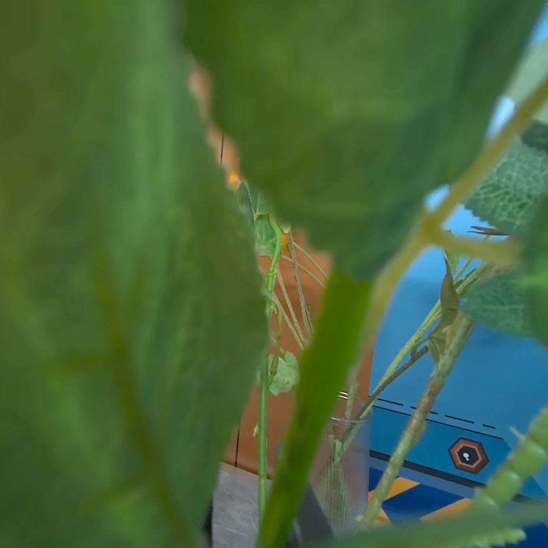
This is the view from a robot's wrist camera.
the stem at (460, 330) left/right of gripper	right
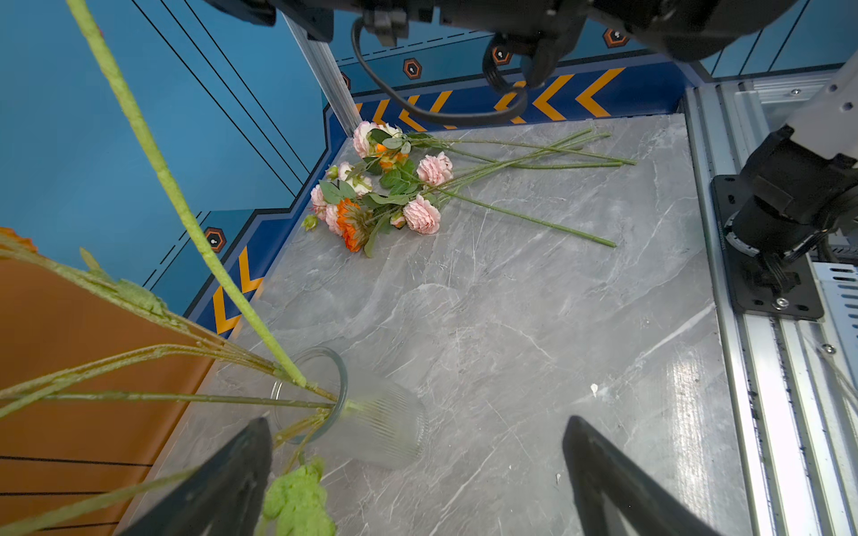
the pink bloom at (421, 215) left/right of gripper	right
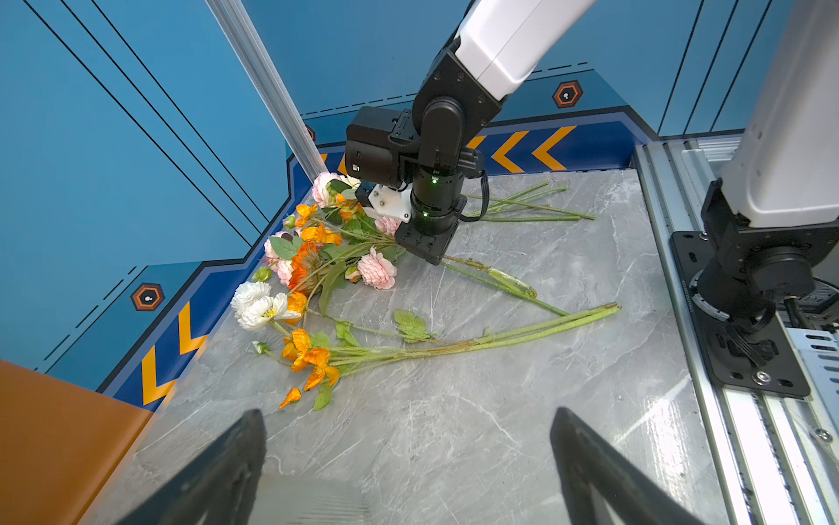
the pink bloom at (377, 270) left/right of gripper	left
